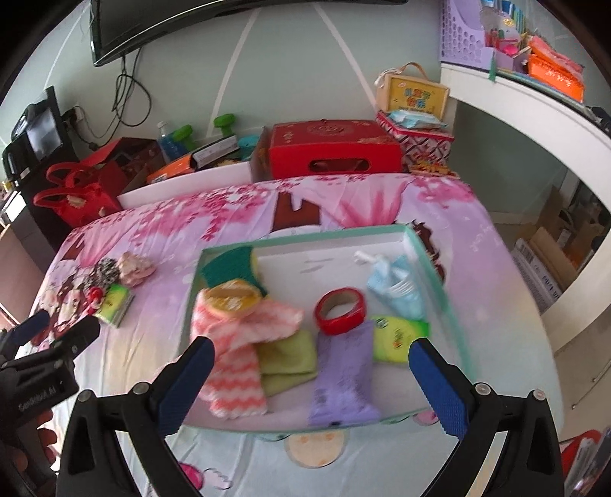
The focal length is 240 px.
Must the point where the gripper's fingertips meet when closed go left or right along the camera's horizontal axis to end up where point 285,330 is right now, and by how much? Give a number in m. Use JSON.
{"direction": "left", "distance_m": 0.022}

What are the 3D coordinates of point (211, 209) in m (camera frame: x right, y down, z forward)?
(-0.190, -0.117, 0.419)

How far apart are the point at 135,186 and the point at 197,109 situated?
32.4 centimetres

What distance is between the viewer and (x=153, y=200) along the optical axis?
493mm

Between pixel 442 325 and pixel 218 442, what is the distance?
0.268 metres

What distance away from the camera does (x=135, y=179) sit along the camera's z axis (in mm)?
547

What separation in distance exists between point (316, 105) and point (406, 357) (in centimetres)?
75.2

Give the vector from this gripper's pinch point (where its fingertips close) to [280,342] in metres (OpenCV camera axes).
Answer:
(-0.029, 0.033, 0.087)

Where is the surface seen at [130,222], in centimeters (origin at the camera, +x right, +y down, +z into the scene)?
(-42.2, -11.0, 42.8)

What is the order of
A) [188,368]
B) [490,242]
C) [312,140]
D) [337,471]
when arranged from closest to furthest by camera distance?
[188,368] → [337,471] → [490,242] → [312,140]

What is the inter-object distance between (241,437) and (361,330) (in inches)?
6.31

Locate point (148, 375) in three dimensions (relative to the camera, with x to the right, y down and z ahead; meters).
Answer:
(-0.196, 0.130, 0.215)

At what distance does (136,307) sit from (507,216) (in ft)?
5.324

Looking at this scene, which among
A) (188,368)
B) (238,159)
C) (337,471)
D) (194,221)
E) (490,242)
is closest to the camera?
(188,368)

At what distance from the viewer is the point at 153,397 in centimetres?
5.8

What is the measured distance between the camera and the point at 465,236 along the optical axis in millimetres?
322

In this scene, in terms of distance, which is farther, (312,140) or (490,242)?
(312,140)

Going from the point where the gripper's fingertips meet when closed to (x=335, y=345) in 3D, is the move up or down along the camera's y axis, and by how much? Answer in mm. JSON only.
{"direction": "down", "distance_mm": 34}

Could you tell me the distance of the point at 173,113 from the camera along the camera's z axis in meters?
0.574

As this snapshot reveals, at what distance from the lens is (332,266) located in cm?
30.3

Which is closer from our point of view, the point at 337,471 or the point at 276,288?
the point at 337,471

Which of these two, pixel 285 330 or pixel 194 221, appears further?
pixel 194 221

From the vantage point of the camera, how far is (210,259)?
11.88 inches

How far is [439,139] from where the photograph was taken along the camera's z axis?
1.728ft

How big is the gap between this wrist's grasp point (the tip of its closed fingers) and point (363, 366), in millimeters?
84

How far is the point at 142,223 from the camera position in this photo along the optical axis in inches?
16.46

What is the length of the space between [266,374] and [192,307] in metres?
0.121
